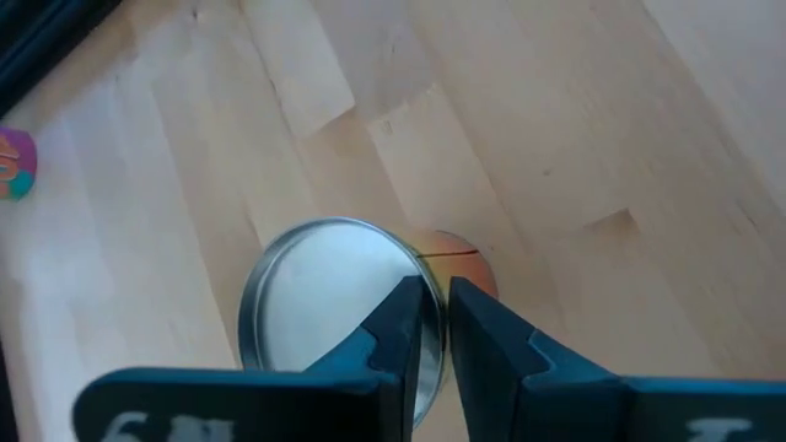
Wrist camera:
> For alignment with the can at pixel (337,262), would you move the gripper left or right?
Left
